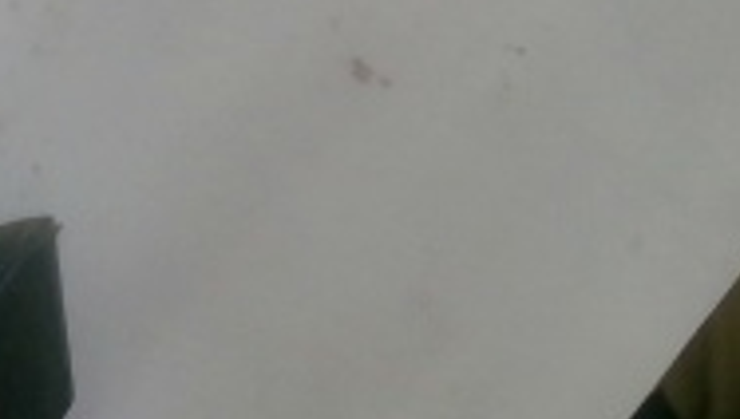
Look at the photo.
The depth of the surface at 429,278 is 32.6 cm.
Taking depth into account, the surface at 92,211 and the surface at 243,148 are 6.0 cm apart.
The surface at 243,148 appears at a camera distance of 31.8 cm.
